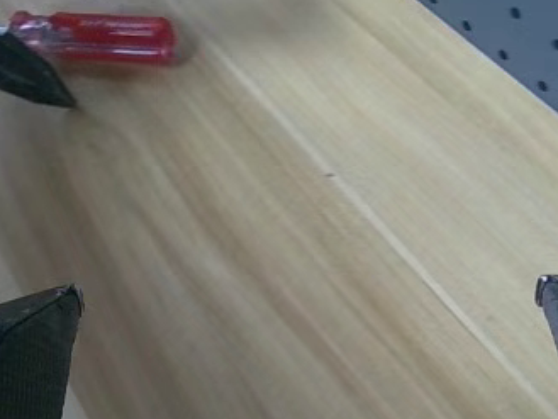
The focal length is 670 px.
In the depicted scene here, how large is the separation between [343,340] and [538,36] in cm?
15.0

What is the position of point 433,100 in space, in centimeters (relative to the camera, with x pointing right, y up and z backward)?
(6.9, 4.8, -30.7)

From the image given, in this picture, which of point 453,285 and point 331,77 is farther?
point 331,77

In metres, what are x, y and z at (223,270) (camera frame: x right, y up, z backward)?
(-0.023, -0.025, -0.268)

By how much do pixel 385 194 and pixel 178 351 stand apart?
10.6 centimetres

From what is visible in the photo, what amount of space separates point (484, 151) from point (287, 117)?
8.7 cm

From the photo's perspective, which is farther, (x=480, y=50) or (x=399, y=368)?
(x=480, y=50)

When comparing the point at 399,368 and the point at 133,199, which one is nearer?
the point at 399,368

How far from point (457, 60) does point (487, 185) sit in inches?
2.81

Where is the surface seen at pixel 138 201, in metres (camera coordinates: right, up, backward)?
(-0.061, 0.004, -0.290)

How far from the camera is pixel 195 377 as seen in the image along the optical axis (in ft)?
0.80

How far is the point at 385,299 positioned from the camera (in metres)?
0.26

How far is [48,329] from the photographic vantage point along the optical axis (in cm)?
8.9

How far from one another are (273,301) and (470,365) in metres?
0.08

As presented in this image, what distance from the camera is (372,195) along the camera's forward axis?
28.2 cm

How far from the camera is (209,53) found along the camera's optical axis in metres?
0.34

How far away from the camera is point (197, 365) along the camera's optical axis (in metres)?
0.25

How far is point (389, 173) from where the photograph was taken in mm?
287

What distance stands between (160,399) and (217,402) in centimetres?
2.1

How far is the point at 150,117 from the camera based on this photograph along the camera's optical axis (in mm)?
317

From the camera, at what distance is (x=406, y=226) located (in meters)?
0.27
